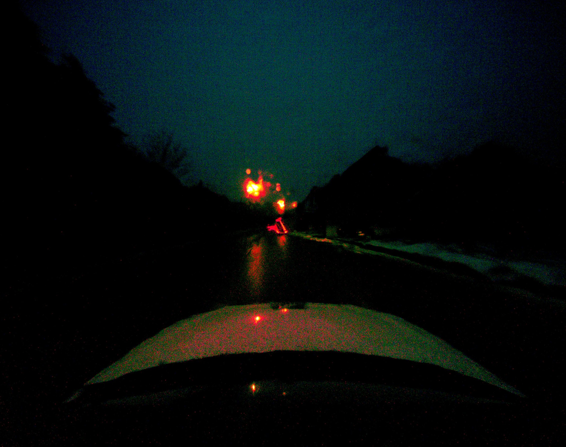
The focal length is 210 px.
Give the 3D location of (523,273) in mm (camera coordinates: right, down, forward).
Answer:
(6254, 1337, 5592)

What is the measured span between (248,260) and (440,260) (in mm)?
7493

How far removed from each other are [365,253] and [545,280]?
6.11m

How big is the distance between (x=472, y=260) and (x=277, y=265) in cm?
661

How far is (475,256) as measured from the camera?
777cm

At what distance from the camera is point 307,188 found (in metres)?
36.2

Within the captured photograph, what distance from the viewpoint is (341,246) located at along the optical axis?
14.0 m

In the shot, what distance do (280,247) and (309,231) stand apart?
56.3 ft

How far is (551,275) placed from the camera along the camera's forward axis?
17.1ft

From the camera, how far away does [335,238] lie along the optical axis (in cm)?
2034

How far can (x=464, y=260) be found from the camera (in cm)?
733

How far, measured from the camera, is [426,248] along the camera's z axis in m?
10.2

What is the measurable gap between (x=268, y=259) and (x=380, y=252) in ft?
18.1

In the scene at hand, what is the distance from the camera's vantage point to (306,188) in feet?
119

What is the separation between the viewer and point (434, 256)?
8508mm

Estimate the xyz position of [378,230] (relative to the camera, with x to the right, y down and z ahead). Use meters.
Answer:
(7.42, 0.67, 17.07)

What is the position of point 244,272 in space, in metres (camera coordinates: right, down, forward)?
(-1.38, 1.59, 6.79)

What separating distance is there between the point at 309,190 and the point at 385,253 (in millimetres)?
26499
